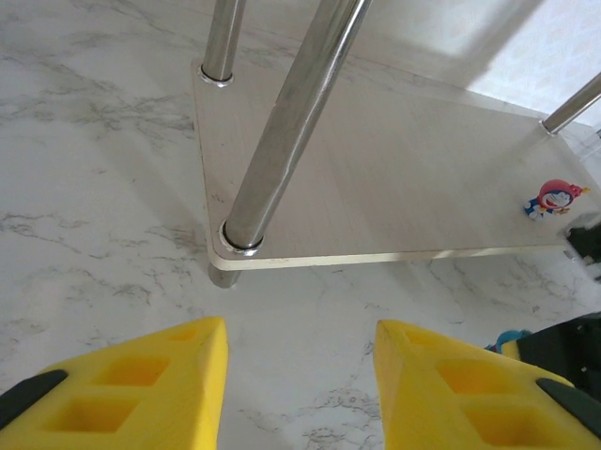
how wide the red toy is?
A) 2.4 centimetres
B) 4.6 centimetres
B

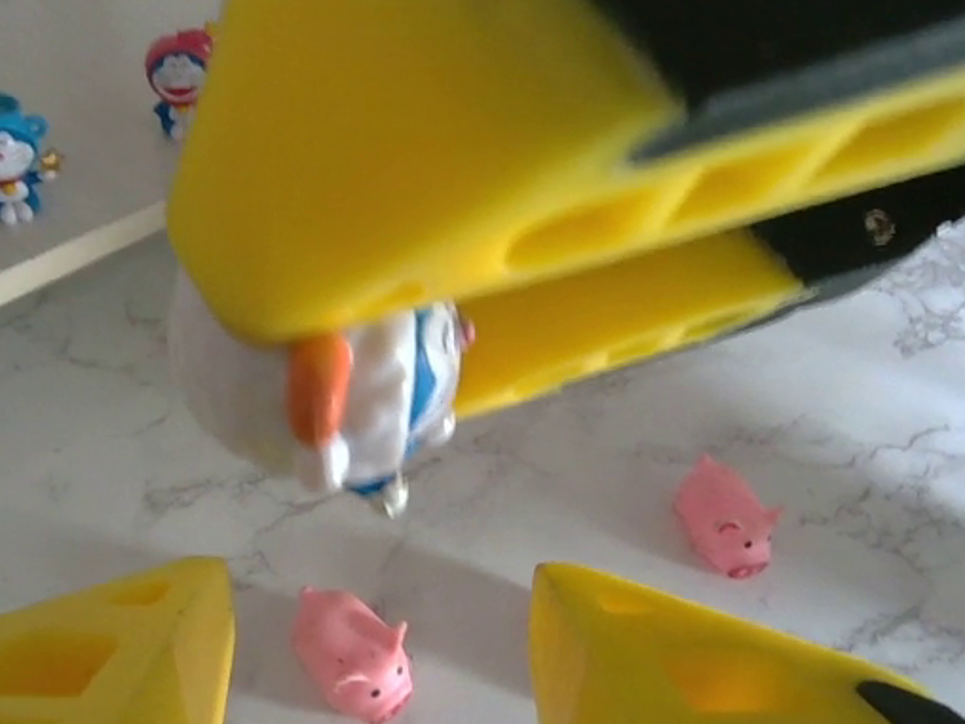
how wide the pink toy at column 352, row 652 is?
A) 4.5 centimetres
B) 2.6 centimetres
A

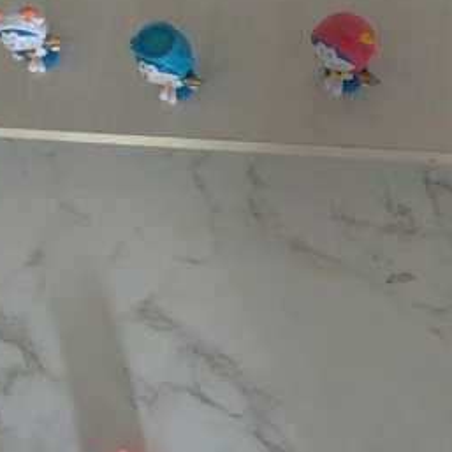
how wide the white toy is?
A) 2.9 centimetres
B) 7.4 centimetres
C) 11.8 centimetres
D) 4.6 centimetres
A

